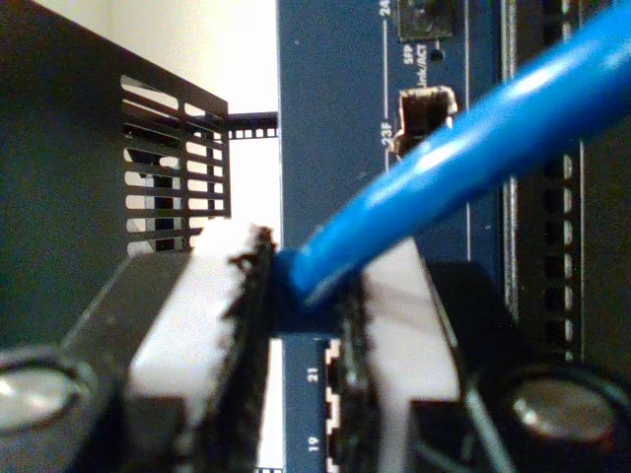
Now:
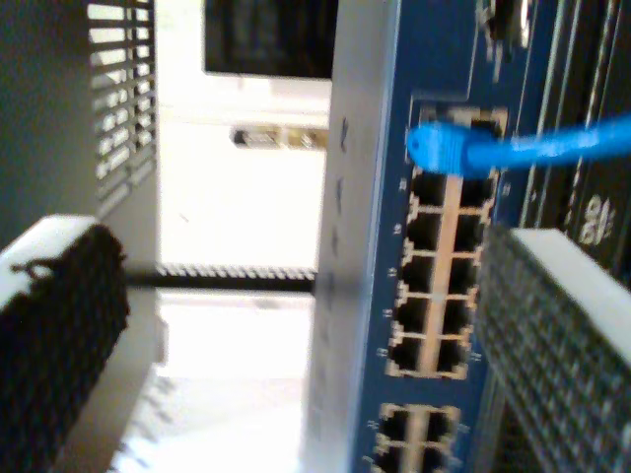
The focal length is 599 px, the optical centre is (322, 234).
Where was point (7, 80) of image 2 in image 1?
[10, 270]
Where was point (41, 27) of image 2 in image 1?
[69, 217]
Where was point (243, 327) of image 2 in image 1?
out of view
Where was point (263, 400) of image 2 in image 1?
out of view
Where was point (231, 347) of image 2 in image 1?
out of view
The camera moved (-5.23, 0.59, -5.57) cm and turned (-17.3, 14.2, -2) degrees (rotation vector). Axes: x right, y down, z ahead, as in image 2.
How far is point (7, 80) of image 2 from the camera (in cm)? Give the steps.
Same point in image 1: (10, 270)
Lens distortion: small
Without the rotation = (10, 270) rotated by (17.3, -14.2, 2) degrees = (-227, 58)
Parallax in x = -227 - 7 = -234 px
Pixels from centre = -227 - 322 = -549 px
Depth = (focal length * move right - pixels from centre * move ahead) / parallax = (599 * (-5.23) - (-549) * (-5.57)) / (-234) = (-3132.77 - 3057.93) / (-234) = -6190.7 / (-234) = 26.5 cm
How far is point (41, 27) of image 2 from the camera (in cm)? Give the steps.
Same point in image 1: (69, 217)
Lens distortion: small
Without the rotation = (69, 217) rotated by (17.3, -14.2, 2) degrees = (-153, -5)
Parallax in x = -153 - 41 = -194 px
Pixels from centre = -153 - 322 = -475 px
Depth = (focal length * move right - pixels from centre * move ahead) / parallax = (599 * (-5.23) - (-475) * (-5.57)) / (-194) = (-3132.77 - 2645.75) / (-194) = -5778.52 / (-194) = 29.8 cm
